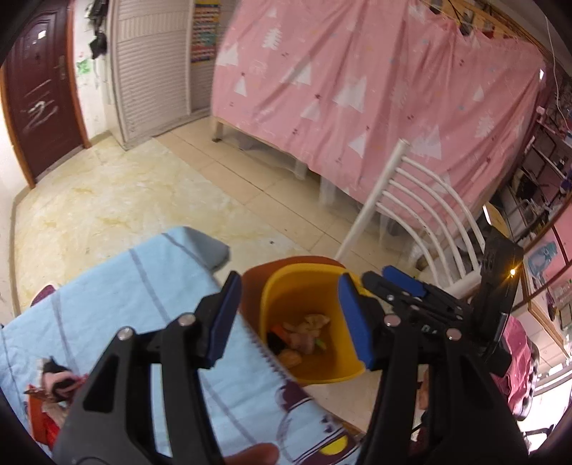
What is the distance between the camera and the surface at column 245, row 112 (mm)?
I'd say 1397 millimeters.
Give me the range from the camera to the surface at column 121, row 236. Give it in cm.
The camera is 102.8 centimeters from the surface at column 121, row 236.
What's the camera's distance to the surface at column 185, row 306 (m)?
Around 0.222 meters.
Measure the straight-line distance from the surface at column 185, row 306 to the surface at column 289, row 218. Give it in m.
The distance is about 1.148 meters.
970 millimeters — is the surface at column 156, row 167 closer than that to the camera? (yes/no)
no
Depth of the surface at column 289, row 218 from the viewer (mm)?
The depth is 1355 millimeters.
